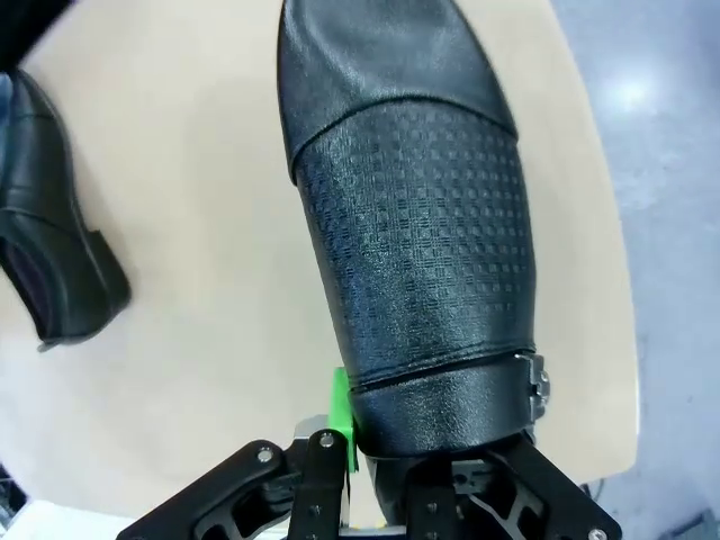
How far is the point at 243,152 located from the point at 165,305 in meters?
0.15

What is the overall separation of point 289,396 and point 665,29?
4.478 ft

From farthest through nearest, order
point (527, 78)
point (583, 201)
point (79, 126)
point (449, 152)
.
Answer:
point (79, 126), point (583, 201), point (527, 78), point (449, 152)

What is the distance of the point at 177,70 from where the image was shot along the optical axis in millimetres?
250

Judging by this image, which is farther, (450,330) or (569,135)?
(569,135)

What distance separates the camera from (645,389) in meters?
1.20

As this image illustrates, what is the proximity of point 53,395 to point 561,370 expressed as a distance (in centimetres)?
60.3

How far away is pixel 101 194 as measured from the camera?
29.9 centimetres

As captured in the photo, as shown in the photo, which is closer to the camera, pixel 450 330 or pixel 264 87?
pixel 450 330

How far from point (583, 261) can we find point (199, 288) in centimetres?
29.2

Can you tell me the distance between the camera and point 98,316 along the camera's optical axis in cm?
28.6

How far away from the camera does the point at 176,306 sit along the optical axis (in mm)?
326

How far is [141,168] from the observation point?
11.18 inches

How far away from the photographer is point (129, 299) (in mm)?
334

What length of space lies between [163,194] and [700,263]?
58.24 inches

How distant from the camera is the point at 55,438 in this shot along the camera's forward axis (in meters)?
0.48

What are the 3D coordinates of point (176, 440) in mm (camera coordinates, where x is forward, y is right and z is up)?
(397, -204, -179)

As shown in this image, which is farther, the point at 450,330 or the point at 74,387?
the point at 74,387

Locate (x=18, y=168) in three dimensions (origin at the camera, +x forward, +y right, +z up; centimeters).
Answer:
(23.5, -27.4, 8.9)

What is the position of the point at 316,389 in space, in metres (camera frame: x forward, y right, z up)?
(0.331, -0.036, -0.092)

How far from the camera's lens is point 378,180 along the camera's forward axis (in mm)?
92

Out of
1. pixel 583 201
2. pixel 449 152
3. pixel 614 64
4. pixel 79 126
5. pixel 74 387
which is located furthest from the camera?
pixel 614 64

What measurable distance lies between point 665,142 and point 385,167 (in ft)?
4.21
